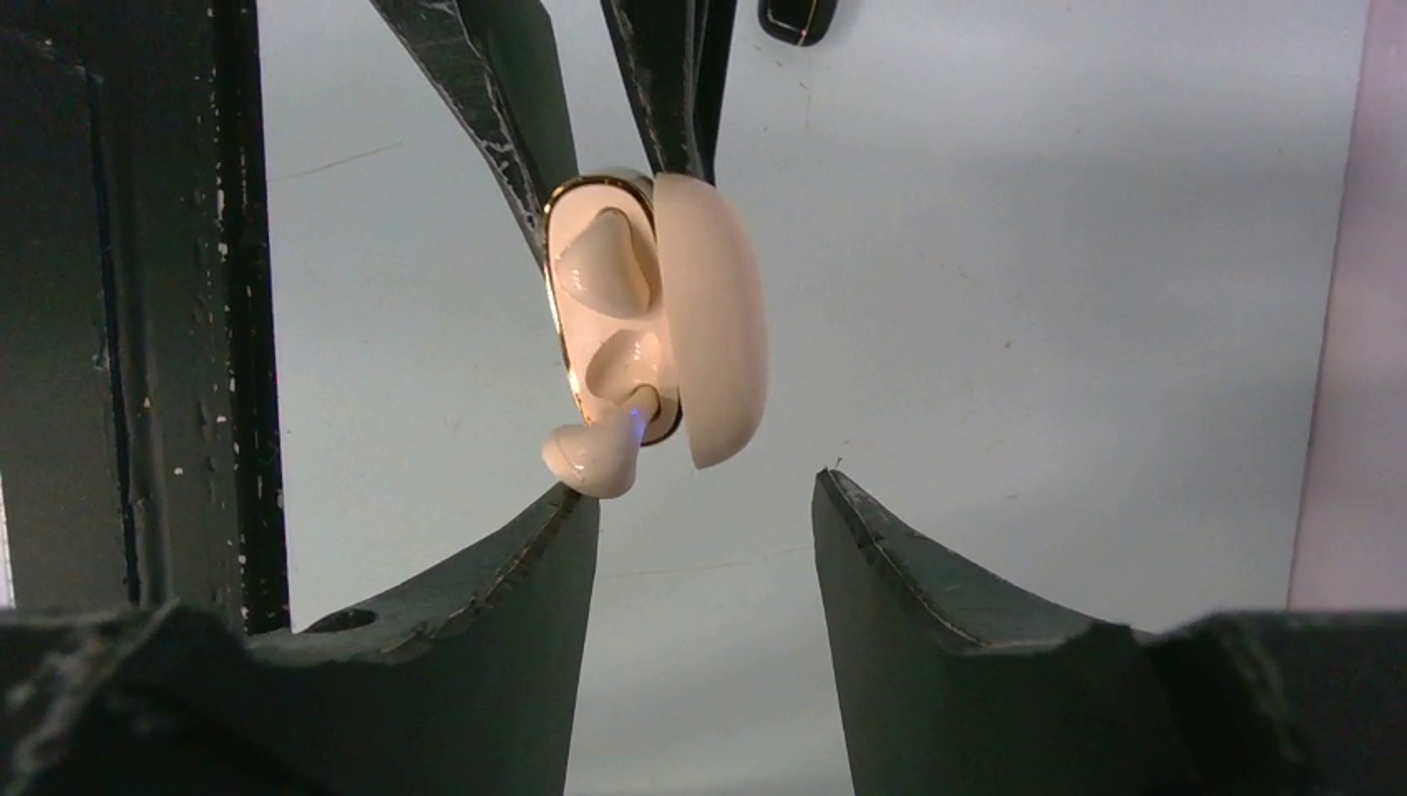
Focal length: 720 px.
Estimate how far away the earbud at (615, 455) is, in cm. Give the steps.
Actual size ~ 1.3 cm
Opposite edges: (598, 420), (630, 486)
Size in the image = sqrt((630 - 598)**2 + (486 - 420)**2) = 73 px
Distance from the camera = focal length * actual size / size in the image = 720 * 1.3 / 73 = 12.8 cm
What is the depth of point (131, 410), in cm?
39.6
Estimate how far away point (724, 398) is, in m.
0.12
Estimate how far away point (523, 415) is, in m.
0.43
